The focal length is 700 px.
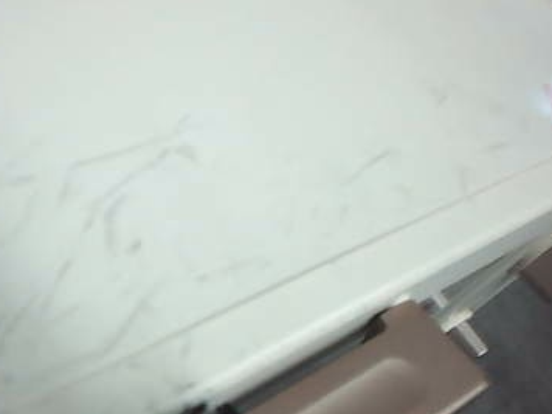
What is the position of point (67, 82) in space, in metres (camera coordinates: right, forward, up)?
(-0.049, 0.163, 0.029)

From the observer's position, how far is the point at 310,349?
0.482 ft

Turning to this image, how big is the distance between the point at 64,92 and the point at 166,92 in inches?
0.97

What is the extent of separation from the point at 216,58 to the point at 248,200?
48mm

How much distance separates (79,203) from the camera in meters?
0.142

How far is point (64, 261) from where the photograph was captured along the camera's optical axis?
0.132 metres

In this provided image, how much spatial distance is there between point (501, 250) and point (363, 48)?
0.227 ft

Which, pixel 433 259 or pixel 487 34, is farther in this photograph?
pixel 487 34

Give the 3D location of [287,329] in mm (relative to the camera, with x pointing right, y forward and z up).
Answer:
(2, 139, -24)

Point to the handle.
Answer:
[374,405]

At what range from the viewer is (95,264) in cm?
13.4

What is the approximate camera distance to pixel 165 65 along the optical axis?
0.584 ft

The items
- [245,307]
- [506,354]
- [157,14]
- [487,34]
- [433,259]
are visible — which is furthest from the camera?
[506,354]

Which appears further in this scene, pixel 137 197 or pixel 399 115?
pixel 399 115

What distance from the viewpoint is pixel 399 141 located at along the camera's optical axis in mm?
188

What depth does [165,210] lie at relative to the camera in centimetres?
14.8

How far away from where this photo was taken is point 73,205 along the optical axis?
0.463 ft

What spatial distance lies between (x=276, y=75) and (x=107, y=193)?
6.5 cm
